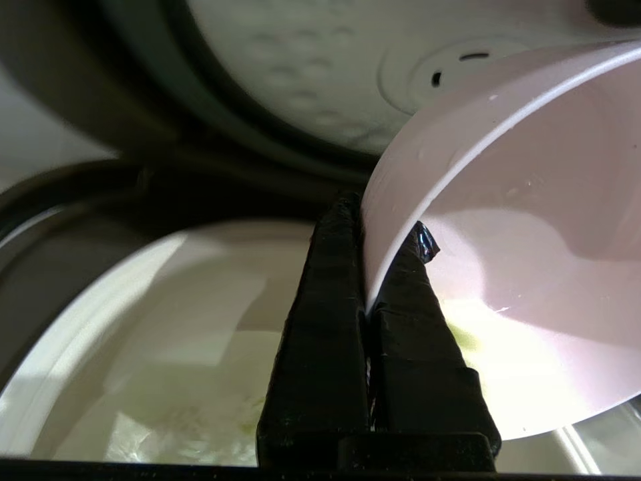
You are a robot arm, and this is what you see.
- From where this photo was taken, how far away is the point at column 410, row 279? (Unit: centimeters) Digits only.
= 10.0
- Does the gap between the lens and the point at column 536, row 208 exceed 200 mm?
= No
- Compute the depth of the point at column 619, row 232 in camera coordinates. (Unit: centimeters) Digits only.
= 15.9
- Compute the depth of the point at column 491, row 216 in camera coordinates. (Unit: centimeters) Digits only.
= 16.8
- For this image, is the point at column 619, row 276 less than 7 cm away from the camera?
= No
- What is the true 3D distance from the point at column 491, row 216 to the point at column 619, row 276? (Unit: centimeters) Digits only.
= 5.2
